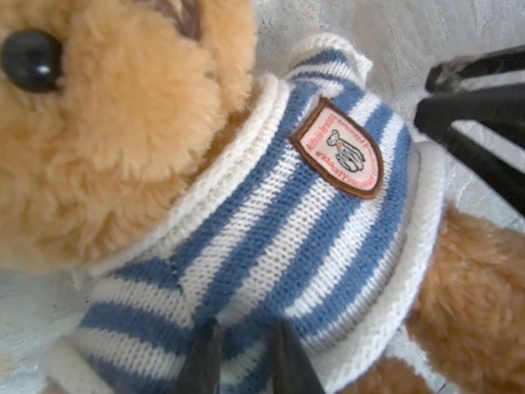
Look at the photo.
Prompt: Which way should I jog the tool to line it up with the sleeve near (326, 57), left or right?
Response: right

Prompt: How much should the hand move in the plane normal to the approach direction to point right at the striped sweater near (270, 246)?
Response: right by 0.8 cm, up by 2.5 cm

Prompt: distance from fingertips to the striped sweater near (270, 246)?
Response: 2.8 cm

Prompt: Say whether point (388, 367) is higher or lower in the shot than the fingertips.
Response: lower

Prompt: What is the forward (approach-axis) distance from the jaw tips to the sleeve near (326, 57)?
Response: 8.3 cm

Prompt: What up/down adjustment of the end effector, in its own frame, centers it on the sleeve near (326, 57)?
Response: up by 6.5 cm

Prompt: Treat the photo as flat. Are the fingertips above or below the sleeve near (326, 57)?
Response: below

